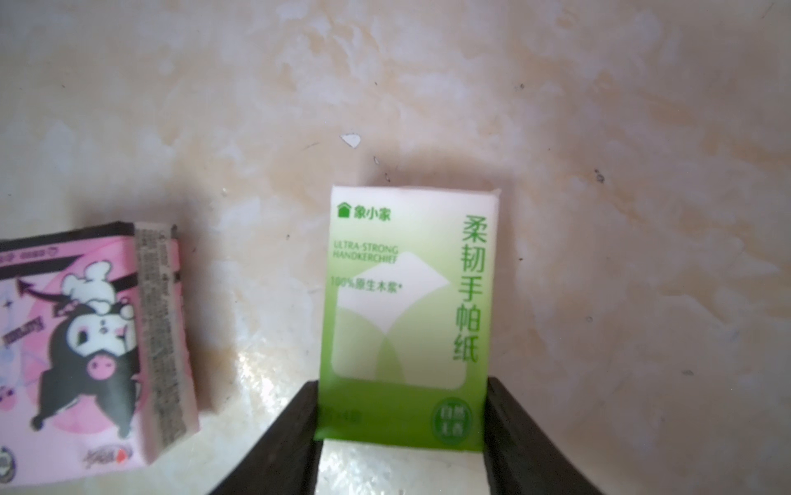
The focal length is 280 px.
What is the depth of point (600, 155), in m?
0.11
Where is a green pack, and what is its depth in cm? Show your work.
Pixel: (411, 300)
Endpoints: (324, 310), (490, 321)
Size in the image = √((490 - 324)² + (321 - 310)²) = 166 px
Actual size ≈ 4.9 cm
Depth = focal length × actual size / size in the image = 280 × 4.9 / 166 = 8.3 cm
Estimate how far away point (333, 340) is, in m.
0.08
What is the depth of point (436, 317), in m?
0.08
